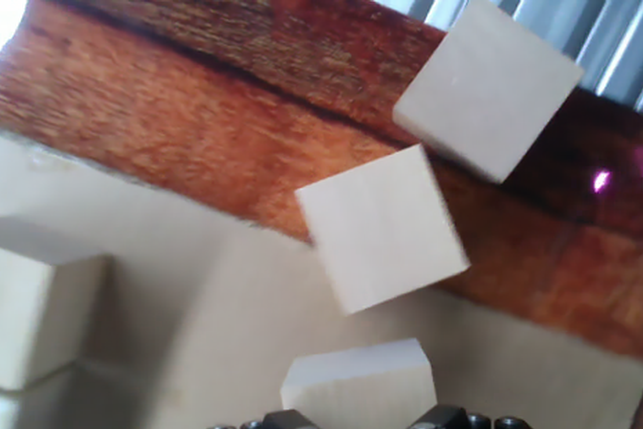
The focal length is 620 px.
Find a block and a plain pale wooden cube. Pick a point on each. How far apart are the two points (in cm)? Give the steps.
Block: pixel (376, 213), depth ≈ 27.5 cm
Plain pale wooden cube: pixel (492, 83), depth ≈ 26.8 cm
Offset across the image ≈ 7.4 cm
Depth offset = 27.5 - 26.8 = 0.7 cm
Total distance = √(offset across the image² + depth offset²) = √(7.4² + 0.7²) = 7.4 cm
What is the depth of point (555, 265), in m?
0.339
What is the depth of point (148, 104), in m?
0.330
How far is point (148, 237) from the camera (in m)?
0.333
